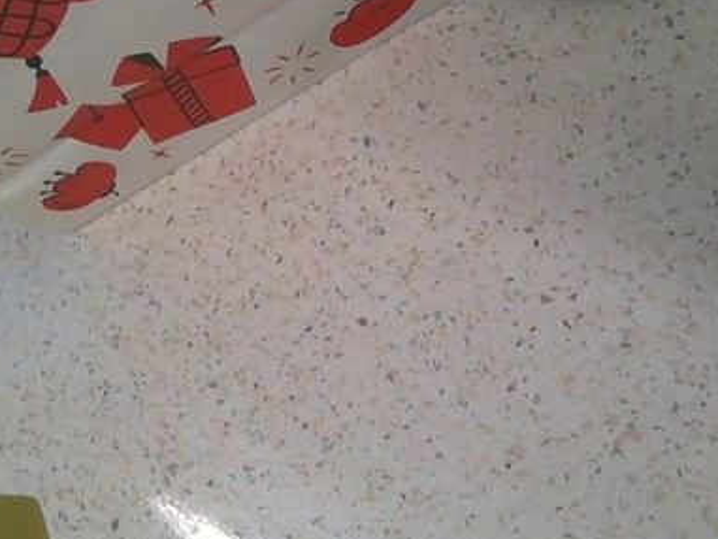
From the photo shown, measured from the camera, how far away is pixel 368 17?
0.289 metres

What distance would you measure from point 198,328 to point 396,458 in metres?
0.102

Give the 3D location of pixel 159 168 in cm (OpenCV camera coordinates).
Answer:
(-8.8, -4.5, 32.8)

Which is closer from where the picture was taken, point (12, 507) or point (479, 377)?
point (12, 507)

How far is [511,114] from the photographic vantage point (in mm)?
284

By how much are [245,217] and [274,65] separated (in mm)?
66

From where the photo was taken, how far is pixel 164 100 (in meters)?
0.283

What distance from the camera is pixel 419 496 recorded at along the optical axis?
27.0 centimetres

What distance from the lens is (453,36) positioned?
299 mm

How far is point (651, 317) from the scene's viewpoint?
0.253 m

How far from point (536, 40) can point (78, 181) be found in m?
0.195

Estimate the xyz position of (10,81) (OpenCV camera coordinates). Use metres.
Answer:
(-0.111, -0.060, 0.236)

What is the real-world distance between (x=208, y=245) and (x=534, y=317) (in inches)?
5.61

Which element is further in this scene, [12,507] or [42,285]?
[42,285]

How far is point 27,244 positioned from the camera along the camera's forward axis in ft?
1.174

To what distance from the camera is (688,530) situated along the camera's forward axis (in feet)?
0.780

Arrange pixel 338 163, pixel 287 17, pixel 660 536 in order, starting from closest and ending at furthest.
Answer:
pixel 660 536 < pixel 287 17 < pixel 338 163

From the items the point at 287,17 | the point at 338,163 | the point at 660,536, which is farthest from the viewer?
the point at 338,163

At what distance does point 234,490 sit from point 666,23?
0.245 meters

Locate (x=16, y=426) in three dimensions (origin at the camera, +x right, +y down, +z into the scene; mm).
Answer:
(-156, 72, 340)

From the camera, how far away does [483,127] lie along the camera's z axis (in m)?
0.287

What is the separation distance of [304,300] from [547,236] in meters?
0.100
